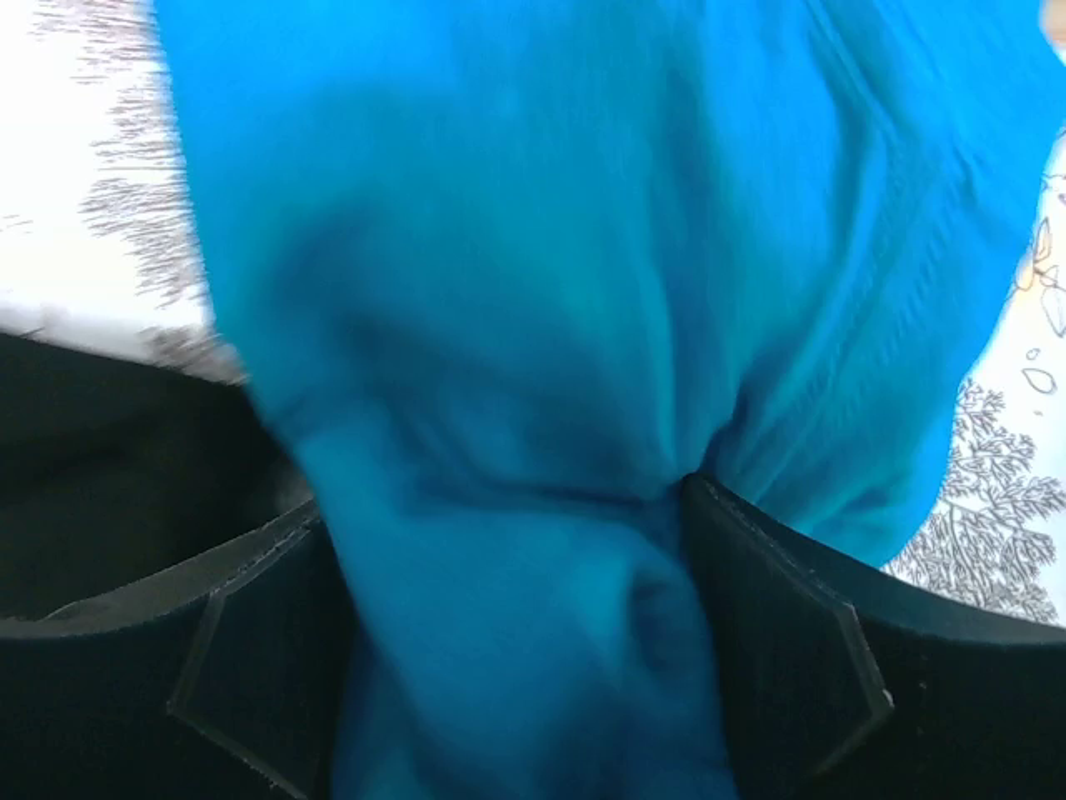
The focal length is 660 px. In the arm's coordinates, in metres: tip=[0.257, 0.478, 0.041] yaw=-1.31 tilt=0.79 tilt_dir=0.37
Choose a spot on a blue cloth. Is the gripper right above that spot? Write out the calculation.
Blue cloth: at (550, 257)
Going straight down, the gripper lands at: (527, 491)
Error right in the image ≈ 0.006 m
Error up in the image ≈ 0.050 m
Image right, in the arm's axes = (cos(yaw), sin(yaw)) = (cos(-1.31), sin(-1.31)) = (0.258, -0.966)
Image up, in the arm's axes = (-sin(yaw), cos(yaw)) = (0.966, 0.258)
Move = error right × image right + error up × image up = 0.006 × (0.258, -0.966) + 0.050 × (0.966, 0.258) = (0.050, 0.007) m
Goal = tip + move = (0.257, 0.478) + (0.050, 0.007) = (0.307, 0.485) m
Distance to move = √(0.050² + 0.007²) = 0.050 m
Lined up (within 0.02 m)? 0.050 ≥ 0.02, so no
